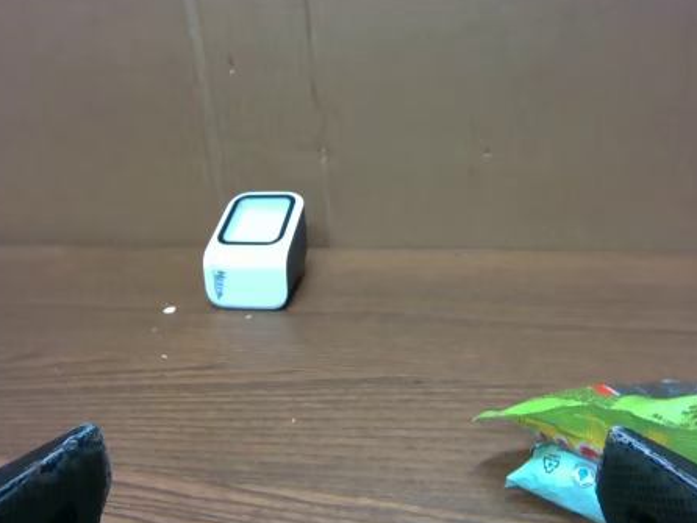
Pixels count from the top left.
> How far is the fingertip position from the green snack bag seen at column 571, row 416? I need it in cm. Roughly is fine. Answer in JSON.
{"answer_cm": 21}
